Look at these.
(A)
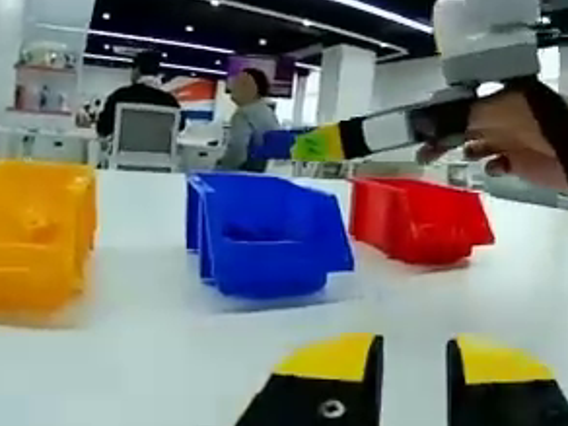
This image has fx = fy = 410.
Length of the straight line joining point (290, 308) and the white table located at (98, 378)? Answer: 157 mm
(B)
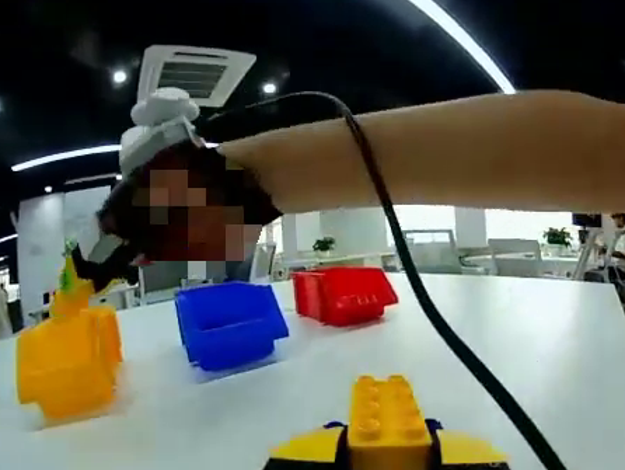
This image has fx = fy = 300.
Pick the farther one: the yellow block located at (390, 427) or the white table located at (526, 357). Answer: the white table
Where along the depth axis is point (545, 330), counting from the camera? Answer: 270 mm
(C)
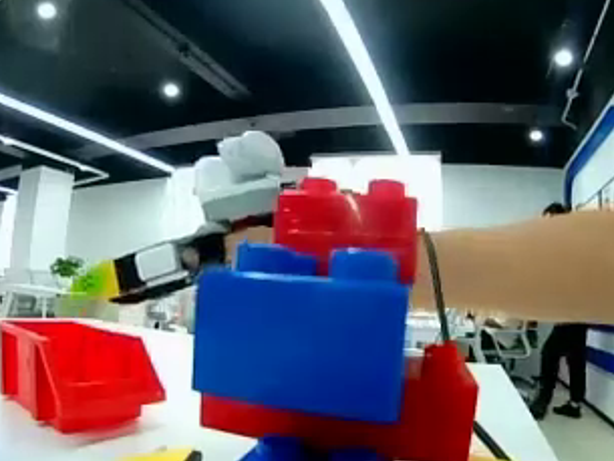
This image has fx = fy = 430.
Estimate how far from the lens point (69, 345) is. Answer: 413 mm
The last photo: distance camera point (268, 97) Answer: 4180 mm
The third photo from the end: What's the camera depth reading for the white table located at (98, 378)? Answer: 186 mm
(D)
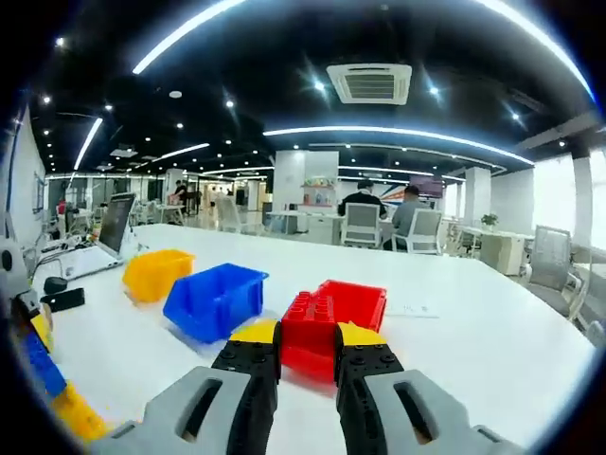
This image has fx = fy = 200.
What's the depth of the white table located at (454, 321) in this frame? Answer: 298 mm
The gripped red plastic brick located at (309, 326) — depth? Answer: 111 mm
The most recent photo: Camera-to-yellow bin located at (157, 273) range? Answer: 333 mm
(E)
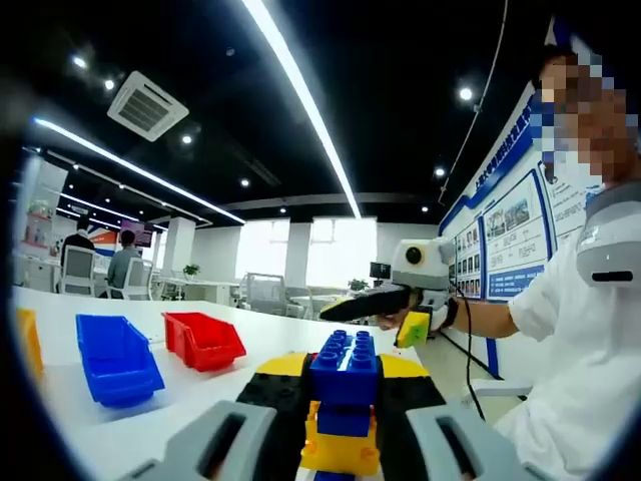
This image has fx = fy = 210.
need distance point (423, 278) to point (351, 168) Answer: 3481 mm
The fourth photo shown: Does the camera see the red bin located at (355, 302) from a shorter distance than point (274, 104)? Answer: yes
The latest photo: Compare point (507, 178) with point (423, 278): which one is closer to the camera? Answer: point (423, 278)
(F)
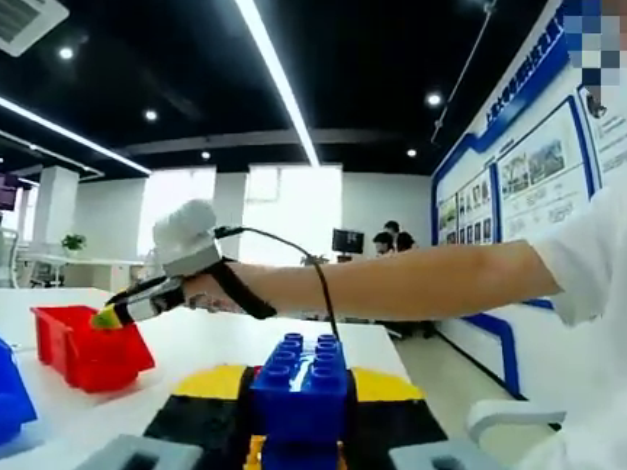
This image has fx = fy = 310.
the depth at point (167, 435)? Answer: 60 mm
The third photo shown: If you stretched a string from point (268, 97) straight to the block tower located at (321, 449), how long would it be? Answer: 4345 mm
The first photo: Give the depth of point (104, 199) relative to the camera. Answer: 634 mm
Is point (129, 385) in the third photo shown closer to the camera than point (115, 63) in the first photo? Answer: yes
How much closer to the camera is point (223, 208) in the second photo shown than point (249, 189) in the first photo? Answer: 251 mm
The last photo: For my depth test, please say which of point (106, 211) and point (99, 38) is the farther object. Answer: point (106, 211)
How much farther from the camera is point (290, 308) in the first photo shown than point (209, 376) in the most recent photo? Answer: 211 mm
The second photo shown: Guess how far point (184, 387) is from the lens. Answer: 241 mm
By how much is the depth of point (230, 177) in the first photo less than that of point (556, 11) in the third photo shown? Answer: 1977 mm
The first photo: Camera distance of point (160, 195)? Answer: 727 mm
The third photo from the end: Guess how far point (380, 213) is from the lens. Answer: 2521 mm
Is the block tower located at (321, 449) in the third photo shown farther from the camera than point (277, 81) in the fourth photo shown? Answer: no
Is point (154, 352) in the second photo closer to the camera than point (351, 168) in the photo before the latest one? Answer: yes
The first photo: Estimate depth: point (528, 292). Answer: 323 mm
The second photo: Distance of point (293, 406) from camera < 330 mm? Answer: yes
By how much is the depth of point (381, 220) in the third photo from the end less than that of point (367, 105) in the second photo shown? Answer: 1083 mm
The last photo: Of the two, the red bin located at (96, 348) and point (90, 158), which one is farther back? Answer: point (90, 158)
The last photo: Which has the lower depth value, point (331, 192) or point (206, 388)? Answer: point (206, 388)
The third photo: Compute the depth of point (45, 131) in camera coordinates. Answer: 4551 mm
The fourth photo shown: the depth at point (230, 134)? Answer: 3955 mm
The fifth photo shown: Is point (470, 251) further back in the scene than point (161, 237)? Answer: no
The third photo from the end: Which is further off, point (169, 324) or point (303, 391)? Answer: point (169, 324)
